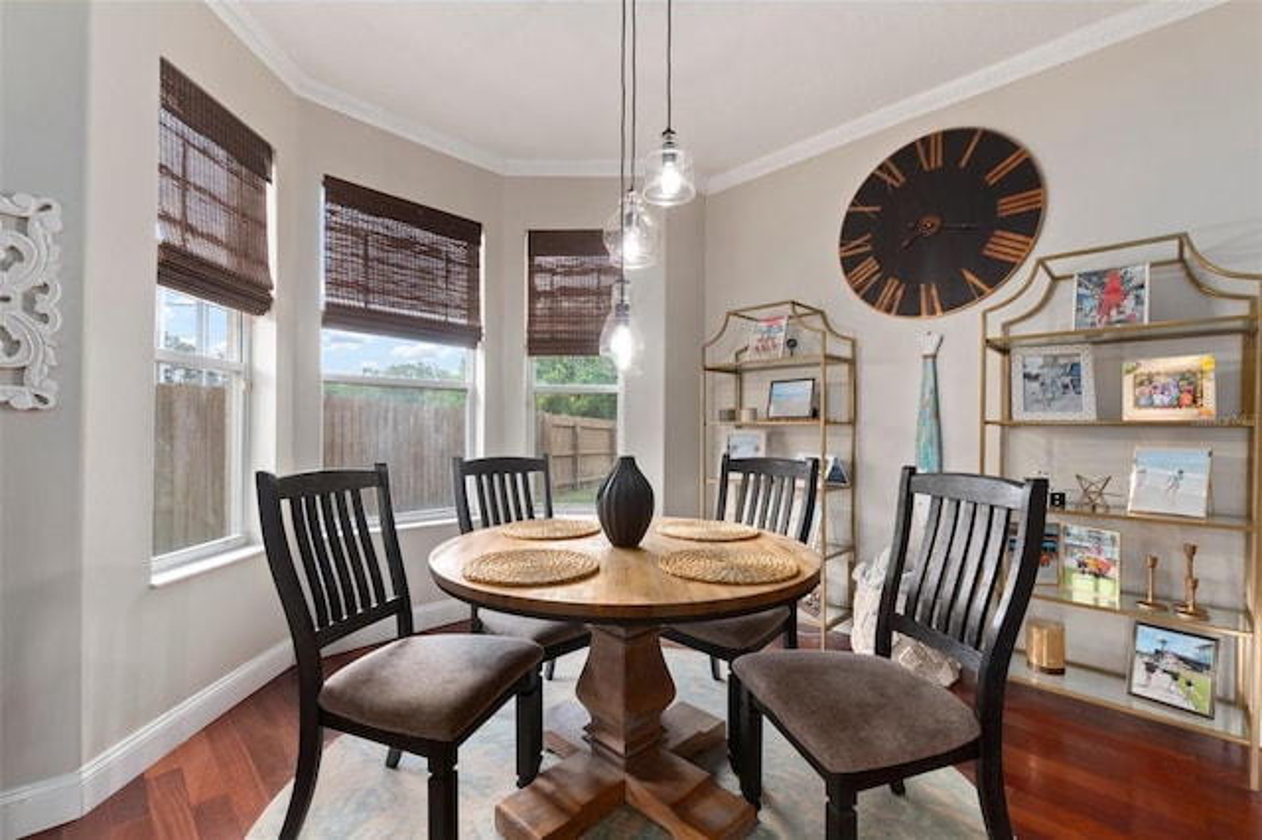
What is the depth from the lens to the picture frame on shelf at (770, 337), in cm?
330.5
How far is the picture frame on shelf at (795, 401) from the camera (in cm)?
328.5
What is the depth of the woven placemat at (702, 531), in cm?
198.7
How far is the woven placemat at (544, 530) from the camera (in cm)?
198.0
